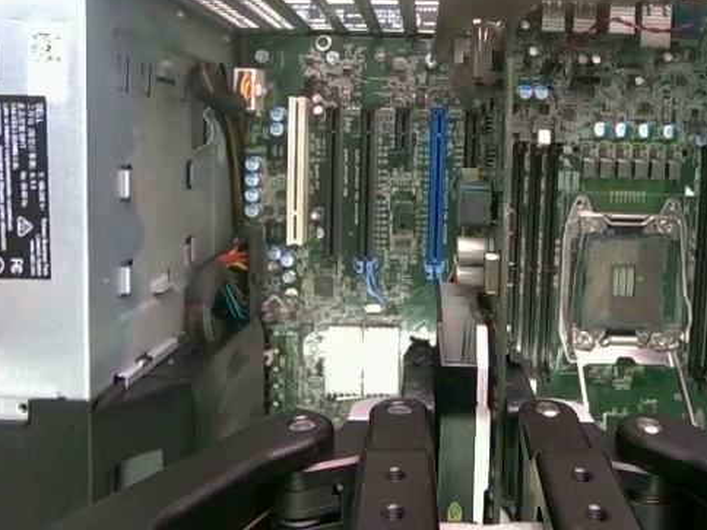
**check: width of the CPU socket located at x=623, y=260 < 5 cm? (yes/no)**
No

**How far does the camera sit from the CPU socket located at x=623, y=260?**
34.8 cm

